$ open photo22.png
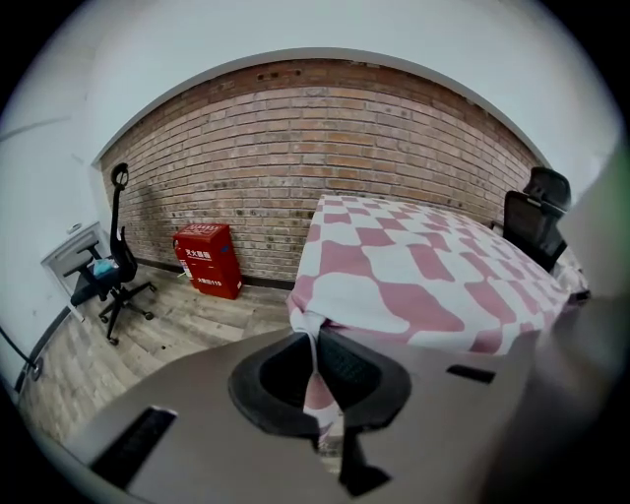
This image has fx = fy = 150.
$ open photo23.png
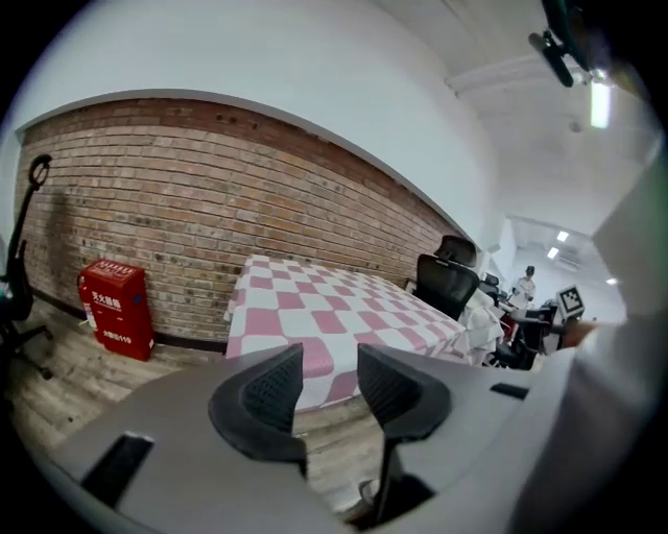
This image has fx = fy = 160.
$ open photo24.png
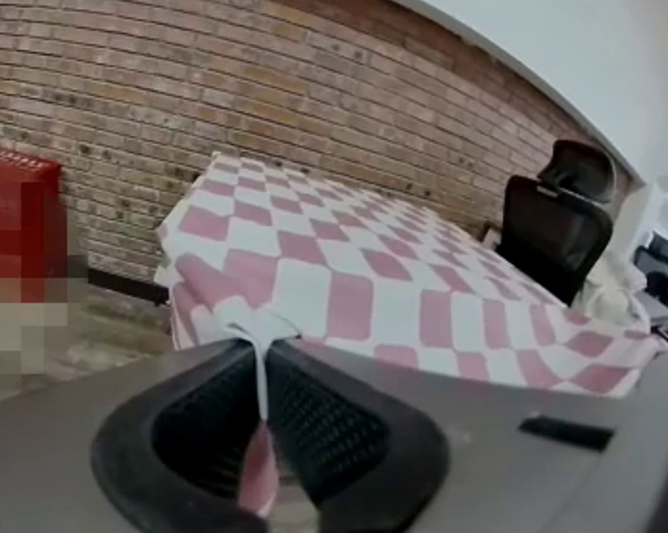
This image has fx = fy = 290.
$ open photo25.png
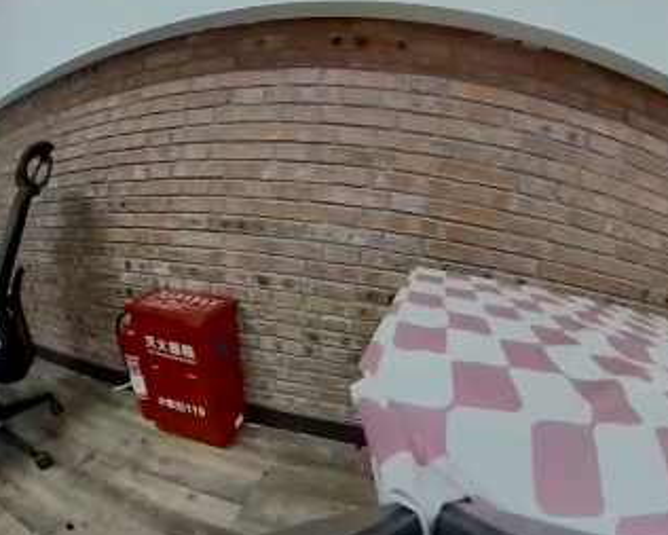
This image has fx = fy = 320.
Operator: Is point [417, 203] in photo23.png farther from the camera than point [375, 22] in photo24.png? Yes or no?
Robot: yes
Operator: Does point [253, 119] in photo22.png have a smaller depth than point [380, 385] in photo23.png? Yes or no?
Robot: no
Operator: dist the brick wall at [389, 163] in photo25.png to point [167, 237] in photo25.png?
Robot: about 0.876 m
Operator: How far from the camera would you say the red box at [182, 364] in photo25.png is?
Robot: about 1.097 m
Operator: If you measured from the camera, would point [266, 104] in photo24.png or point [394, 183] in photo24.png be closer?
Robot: point [266, 104] in photo24.png
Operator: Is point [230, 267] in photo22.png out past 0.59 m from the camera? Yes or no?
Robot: yes
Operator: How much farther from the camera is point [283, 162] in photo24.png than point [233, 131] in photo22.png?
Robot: 0.388 m
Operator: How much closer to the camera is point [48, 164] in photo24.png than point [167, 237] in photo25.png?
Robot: 0.562 m
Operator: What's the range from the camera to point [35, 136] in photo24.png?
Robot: about 0.664 m
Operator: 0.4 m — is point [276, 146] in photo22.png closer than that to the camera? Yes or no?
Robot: no
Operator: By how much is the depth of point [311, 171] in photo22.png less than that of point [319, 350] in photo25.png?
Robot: 0.413 m
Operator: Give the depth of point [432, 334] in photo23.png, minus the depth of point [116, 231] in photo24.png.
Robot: -0.551 m
